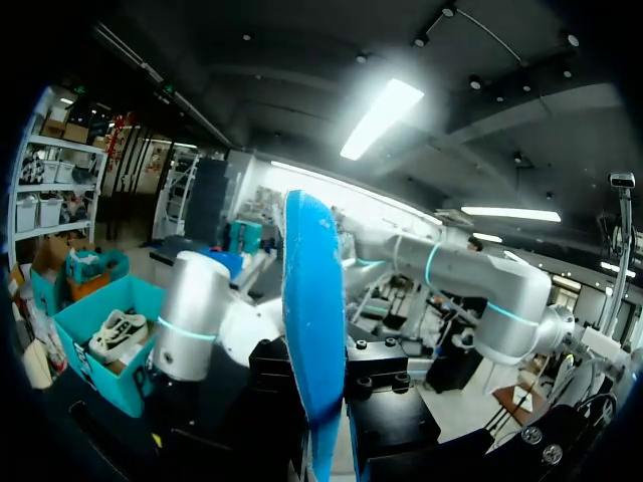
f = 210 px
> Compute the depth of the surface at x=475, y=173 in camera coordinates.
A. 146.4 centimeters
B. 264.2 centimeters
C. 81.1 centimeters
B.
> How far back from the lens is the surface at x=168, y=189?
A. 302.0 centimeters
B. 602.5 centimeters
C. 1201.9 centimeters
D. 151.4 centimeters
A.
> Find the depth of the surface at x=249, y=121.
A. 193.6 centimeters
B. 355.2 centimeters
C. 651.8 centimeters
B.
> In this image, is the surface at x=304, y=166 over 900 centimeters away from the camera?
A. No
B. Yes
A.
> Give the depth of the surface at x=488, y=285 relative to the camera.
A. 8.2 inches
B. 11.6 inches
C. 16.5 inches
B.
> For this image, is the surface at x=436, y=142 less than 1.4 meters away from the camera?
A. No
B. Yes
A.
